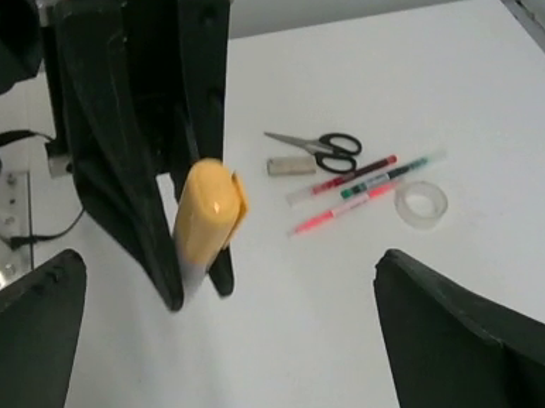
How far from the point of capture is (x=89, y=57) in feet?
0.64

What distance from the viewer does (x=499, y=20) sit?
806 millimetres

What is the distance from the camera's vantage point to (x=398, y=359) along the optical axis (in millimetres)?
133

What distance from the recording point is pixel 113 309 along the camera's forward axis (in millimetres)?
539

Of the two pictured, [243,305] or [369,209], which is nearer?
[243,305]

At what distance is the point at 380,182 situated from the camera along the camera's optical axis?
0.63 metres

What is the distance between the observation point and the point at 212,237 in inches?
7.41

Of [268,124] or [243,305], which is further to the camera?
[268,124]

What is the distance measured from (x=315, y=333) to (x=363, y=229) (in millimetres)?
129

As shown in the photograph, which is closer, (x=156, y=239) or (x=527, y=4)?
(x=156, y=239)

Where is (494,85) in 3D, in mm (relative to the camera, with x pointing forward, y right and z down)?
(732, 289, -155)

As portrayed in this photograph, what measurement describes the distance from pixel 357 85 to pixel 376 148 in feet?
0.34

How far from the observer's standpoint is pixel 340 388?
0.51 metres

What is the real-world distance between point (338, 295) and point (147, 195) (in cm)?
37.8

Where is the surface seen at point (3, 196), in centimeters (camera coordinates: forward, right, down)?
(58.9, -29.5, -0.8)

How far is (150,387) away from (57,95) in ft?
1.14

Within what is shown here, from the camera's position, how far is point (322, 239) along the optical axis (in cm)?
59.5

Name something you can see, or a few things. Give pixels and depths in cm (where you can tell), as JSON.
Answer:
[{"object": "red pens", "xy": [328, 216], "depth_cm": 60.8}, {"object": "small eraser", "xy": [287, 167], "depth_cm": 63.4}, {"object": "tape ring", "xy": [422, 205]}, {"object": "scissors", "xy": [316, 147], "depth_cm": 65.9}]
